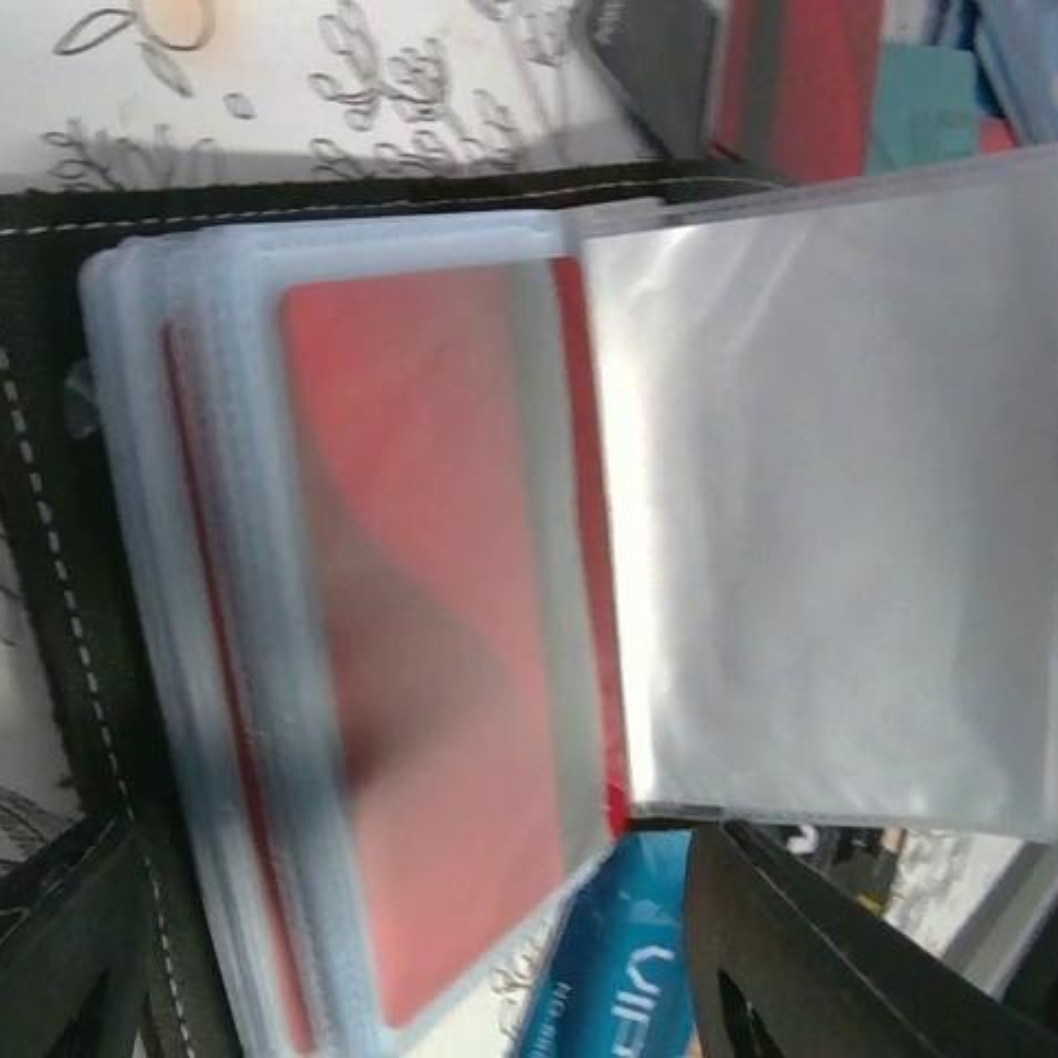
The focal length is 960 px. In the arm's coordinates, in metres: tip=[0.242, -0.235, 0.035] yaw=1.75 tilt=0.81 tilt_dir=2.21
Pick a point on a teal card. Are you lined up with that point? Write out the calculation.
Teal card: at (926, 115)
Spot straight below the gripper: (361, 841)
Offset right in the picture ≈ 0.181 m
Offset up in the picture ≈ 0.114 m
Picture right, in the arm's axes = (cos(yaw), sin(yaw)) = (cos(1.75), sin(1.75)) = (-0.178, 0.984)
Picture up, in the arm's axes = (-sin(yaw), cos(yaw)) = (-0.984, -0.178)
Move = offset right × picture right + offset up × picture up = 0.181 × (-0.178, 0.984) + 0.114 × (-0.984, -0.178) = (-0.144, 0.158) m
Goal = tip + move = (0.242, -0.235) + (-0.144, 0.158) = (0.098, -0.077) m
Length of the move = √((-0.144)² + 0.158²) = 0.214 m
Lined up (within 0.02 m)? 0.214 ≥ 0.02, so no
